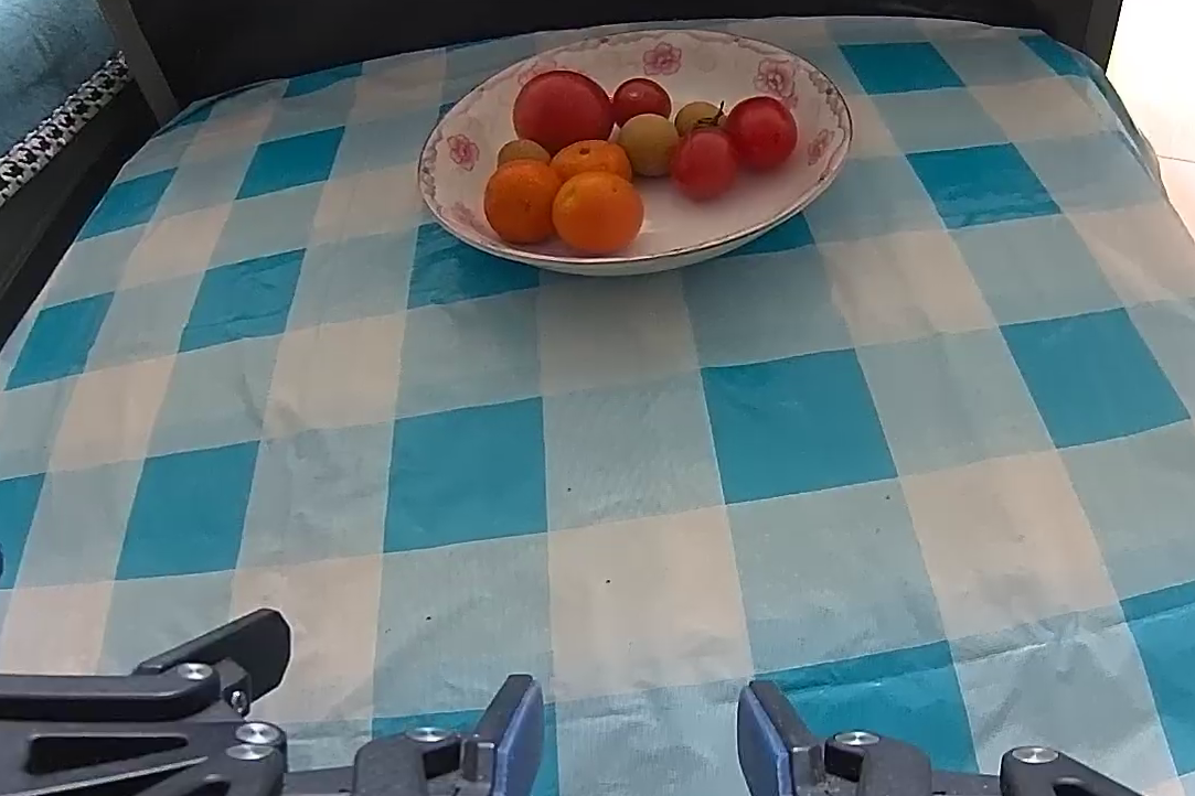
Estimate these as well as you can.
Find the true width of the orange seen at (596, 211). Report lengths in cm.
Around 3.4 cm across.
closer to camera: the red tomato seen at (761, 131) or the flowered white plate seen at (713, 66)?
The red tomato is closest.
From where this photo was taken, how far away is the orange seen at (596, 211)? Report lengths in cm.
Roughly 28.8 cm.
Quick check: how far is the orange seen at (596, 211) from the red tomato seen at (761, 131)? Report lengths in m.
My estimate is 0.082 m.
